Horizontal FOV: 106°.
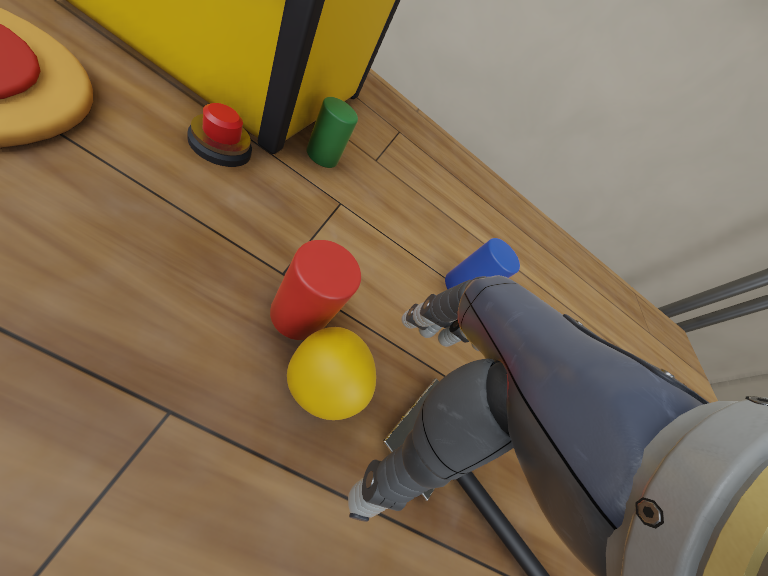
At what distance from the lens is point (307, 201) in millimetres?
349

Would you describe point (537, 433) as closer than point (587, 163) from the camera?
Yes

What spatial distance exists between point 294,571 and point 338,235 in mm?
294

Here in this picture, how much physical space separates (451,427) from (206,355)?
20.1cm

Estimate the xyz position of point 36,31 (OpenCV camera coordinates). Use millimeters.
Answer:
(-318, -234, 264)

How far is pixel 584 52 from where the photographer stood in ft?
4.03

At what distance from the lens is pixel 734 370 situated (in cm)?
210.4

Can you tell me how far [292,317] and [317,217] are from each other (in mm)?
159

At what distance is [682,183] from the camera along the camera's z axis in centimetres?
143.4

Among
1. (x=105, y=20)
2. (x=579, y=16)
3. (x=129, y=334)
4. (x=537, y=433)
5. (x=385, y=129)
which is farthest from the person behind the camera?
(x=579, y=16)

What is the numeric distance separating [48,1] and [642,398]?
0.57m

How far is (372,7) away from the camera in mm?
361

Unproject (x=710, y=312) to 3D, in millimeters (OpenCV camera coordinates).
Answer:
(2093, 157, 1854)

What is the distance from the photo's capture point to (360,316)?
1.006 ft

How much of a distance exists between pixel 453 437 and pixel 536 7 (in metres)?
1.72

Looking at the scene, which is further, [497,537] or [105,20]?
[105,20]

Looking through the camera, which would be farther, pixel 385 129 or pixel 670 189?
pixel 670 189

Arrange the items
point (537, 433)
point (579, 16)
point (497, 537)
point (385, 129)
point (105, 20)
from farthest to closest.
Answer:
1. point (579, 16)
2. point (385, 129)
3. point (105, 20)
4. point (497, 537)
5. point (537, 433)

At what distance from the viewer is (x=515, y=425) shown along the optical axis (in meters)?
0.08

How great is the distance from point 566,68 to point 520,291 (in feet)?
5.55

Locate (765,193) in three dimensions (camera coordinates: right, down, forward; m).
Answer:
(1.797, -0.445, 1.362)

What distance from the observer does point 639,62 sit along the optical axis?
1.20 meters

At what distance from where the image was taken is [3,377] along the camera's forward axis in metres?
0.17
